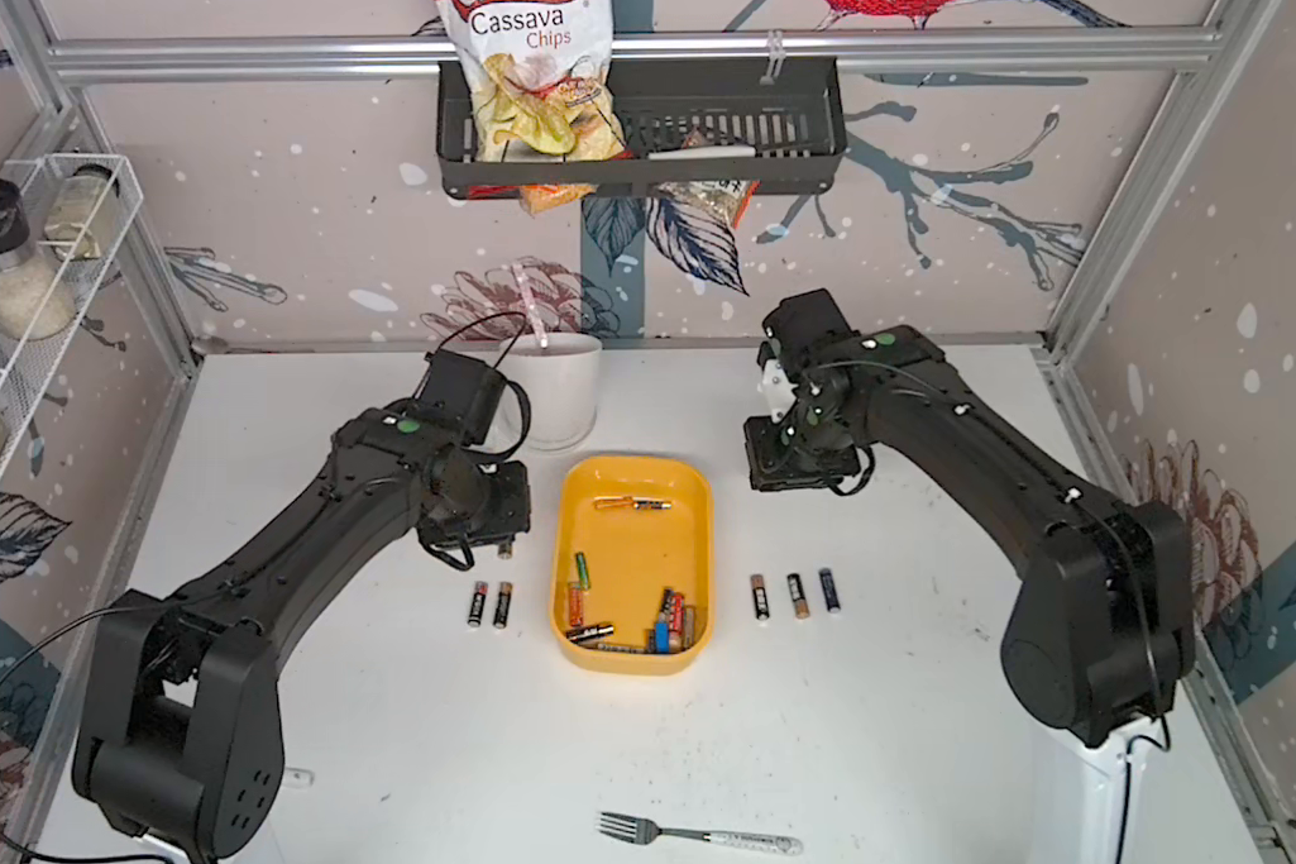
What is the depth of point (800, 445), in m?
0.812
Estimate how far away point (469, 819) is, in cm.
84.7
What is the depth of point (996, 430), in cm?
61.1
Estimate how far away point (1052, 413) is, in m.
1.169
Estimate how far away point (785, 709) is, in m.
0.917
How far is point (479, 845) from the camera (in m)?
0.834
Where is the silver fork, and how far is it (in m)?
(640, 830), 0.836 m
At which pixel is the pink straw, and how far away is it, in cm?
(534, 321), 109.9 cm
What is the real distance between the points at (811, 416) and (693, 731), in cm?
34.1
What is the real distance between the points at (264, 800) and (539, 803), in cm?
40.5
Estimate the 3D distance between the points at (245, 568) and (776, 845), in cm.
55.8
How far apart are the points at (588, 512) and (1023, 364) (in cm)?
63.2
